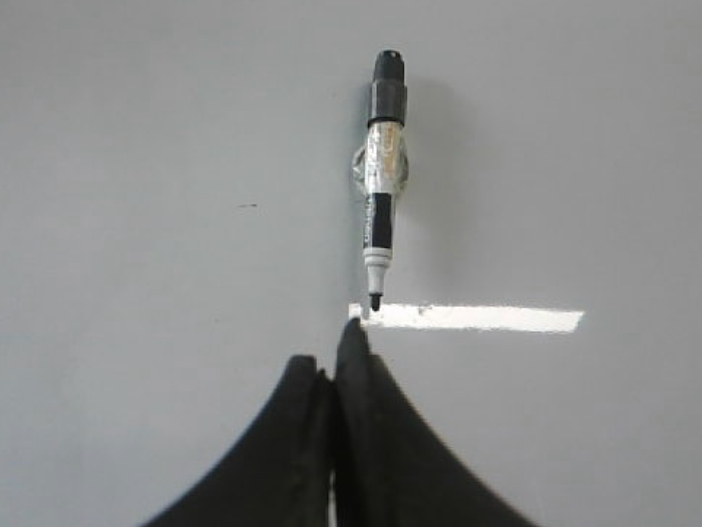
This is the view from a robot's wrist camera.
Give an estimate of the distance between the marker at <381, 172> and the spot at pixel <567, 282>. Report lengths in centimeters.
I'd say 11.5 cm.
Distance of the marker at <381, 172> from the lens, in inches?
That's 14.0 in.
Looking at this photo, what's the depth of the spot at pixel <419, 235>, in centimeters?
Close to 37.8 cm.
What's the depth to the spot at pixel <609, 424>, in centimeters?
The spot at pixel <609, 424> sits about 37.0 cm away.
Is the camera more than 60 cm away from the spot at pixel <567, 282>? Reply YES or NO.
NO
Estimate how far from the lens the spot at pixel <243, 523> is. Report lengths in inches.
Around 2.7 in.
